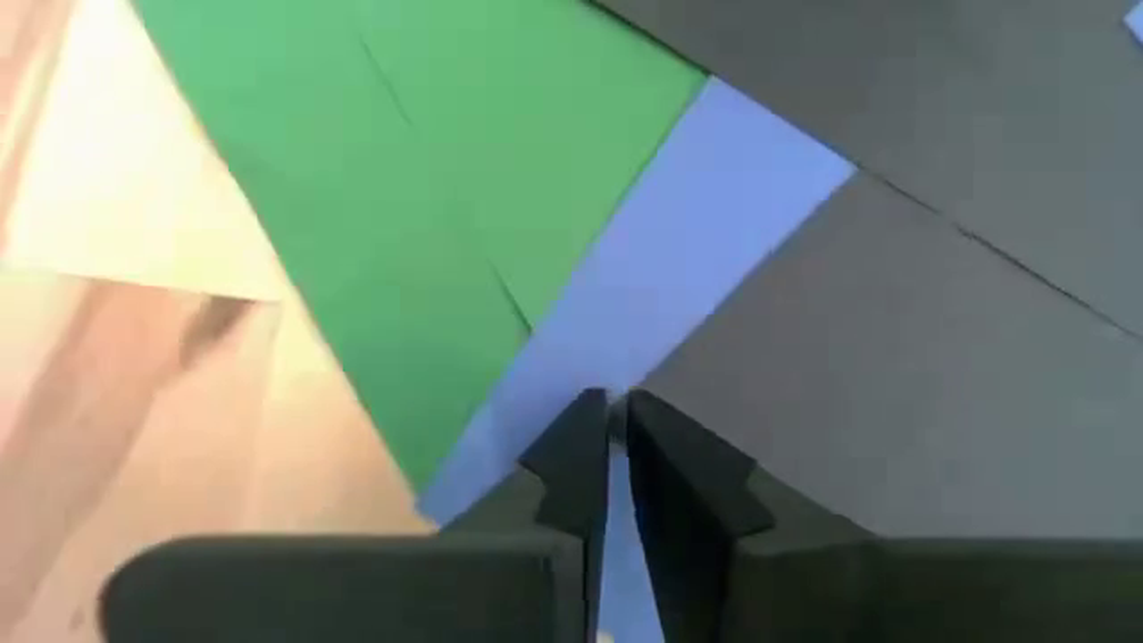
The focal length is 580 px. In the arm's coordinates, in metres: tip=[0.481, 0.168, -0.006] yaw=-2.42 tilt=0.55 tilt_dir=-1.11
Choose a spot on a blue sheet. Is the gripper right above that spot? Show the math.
Blue sheet: at (659, 250)
Where the gripper would land: (614, 422)
Error right in the picture ≈ 0.011 m
Error up in the picture ≈ 0.037 m
Picture right, in the arm's axes = (cos(yaw), sin(yaw)) = (cos(-2.42), sin(-2.42)) = (-0.751, -0.661)
Picture up, in the arm's axes = (-sin(yaw), cos(yaw)) = (0.661, -0.751)
Move = error right × picture right + error up × picture up = 0.011 × (-0.751, -0.661) + 0.037 × (0.661, -0.751) = (0.016, -0.035) m
New position = tip + move = (0.481, 0.168) + (0.016, -0.035) = (0.497, 0.133) m
Length of the move = √(0.016² + (-0.035)²) = 0.038 m
Lined up (within 0.02 m)? 0.038 ≥ 0.02, so no
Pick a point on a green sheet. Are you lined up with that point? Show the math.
Green sheet: at (447, 161)
Where the gripper would land: (614, 422)
Error right in the picture ≈ -0.035 m
Error up in the picture ≈ 0.054 m
Picture right, in the arm's axes = (cos(yaw), sin(yaw)) = (cos(-2.42), sin(-2.42)) = (-0.751, -0.661)
Picture up, in the arm's axes = (-sin(yaw), cos(yaw)) = (0.661, -0.751)
Move = error right × picture right + error up × picture up = -0.035 × (-0.751, -0.661) + 0.054 × (0.661, -0.751) = (0.062, -0.017) m
New position = tip + move = (0.481, 0.168) + (0.062, -0.017) = (0.543, 0.151) m
Length of the move = √(0.062² + (-0.017)²) = 0.064 m
Lined up (within 0.02 m)? 0.064 ≥ 0.02, so no
